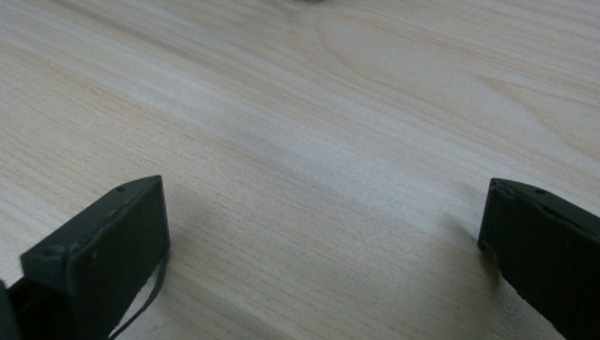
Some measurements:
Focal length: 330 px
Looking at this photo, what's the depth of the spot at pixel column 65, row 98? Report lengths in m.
0.121 meters
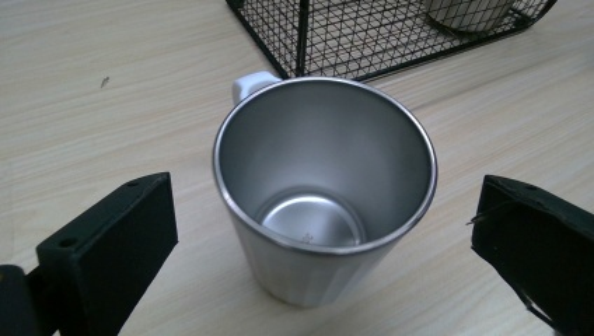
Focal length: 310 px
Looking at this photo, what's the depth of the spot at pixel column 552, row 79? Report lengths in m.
0.319 meters
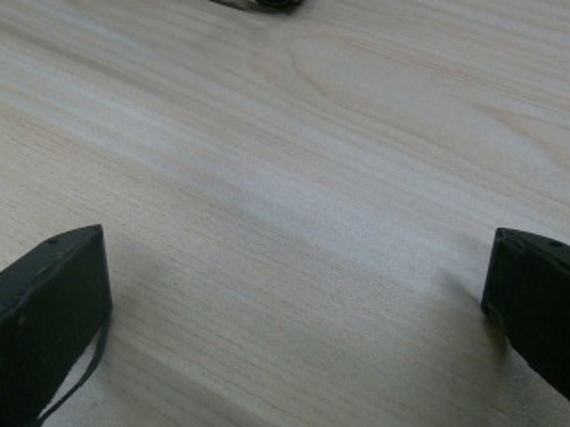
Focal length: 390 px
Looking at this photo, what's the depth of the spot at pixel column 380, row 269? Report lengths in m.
0.104 meters
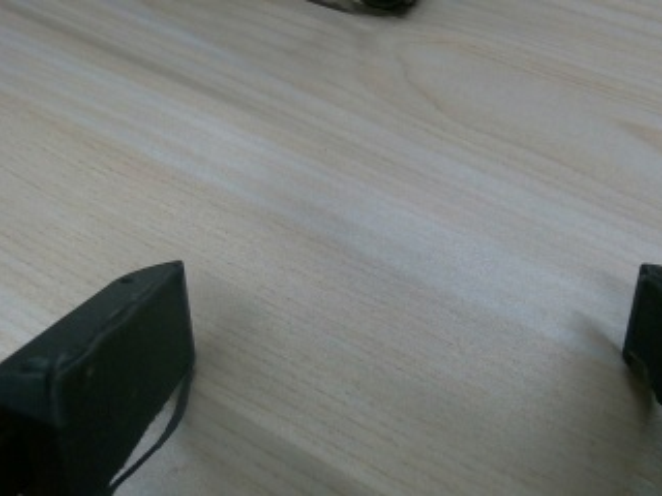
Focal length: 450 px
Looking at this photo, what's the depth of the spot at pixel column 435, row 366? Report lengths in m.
0.096 meters
